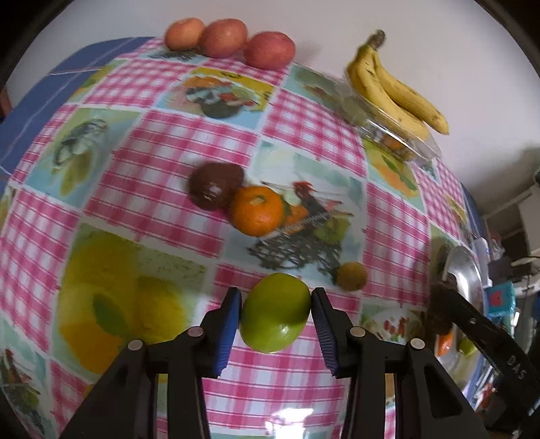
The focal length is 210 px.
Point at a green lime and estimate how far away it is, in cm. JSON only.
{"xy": [275, 317], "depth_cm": 10.4}
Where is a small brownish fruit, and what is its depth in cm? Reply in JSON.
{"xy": [352, 276], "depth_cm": 15.0}
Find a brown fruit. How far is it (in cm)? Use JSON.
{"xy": [216, 189], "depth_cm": 12.7}
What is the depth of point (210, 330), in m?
0.082
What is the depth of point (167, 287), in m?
0.121
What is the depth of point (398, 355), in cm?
6.5
